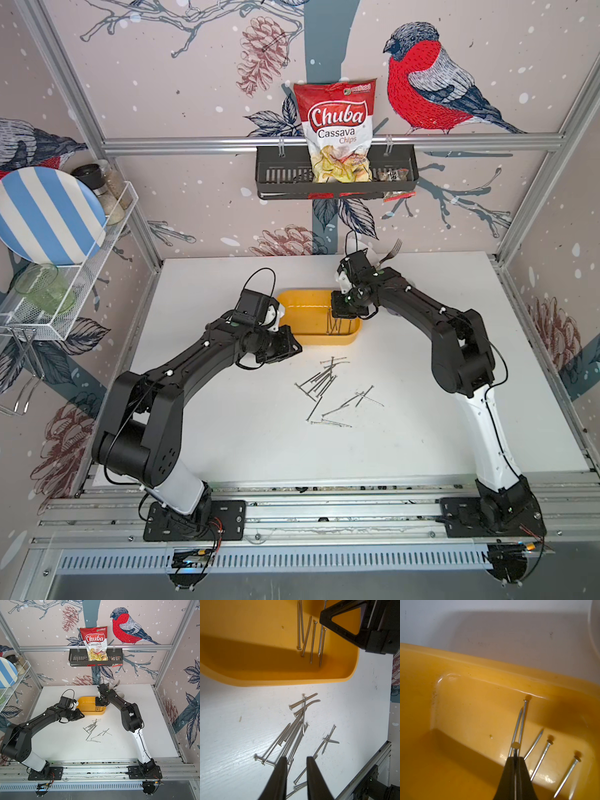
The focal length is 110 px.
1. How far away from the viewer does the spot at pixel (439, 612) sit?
The depth is 184 millimeters.
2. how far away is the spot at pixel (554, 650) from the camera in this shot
The depth is 110 millimeters.
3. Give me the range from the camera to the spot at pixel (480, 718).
158 millimeters.
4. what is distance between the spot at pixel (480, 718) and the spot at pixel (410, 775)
That's roughly 114 millimeters.
